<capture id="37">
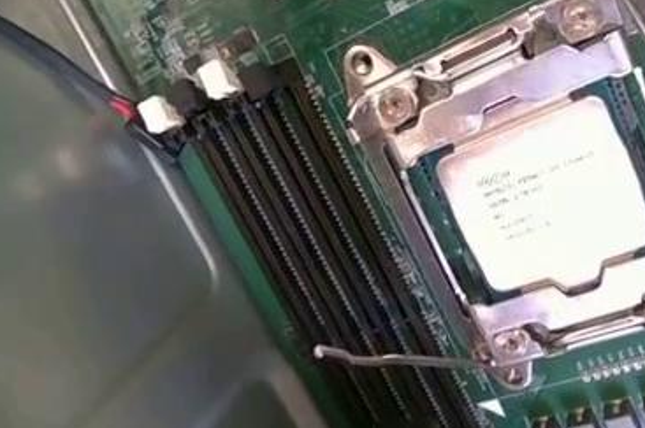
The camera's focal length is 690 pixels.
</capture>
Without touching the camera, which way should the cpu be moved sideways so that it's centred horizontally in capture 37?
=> left
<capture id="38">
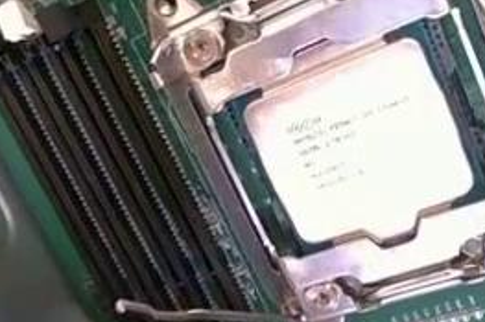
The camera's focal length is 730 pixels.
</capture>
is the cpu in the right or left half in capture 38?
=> right
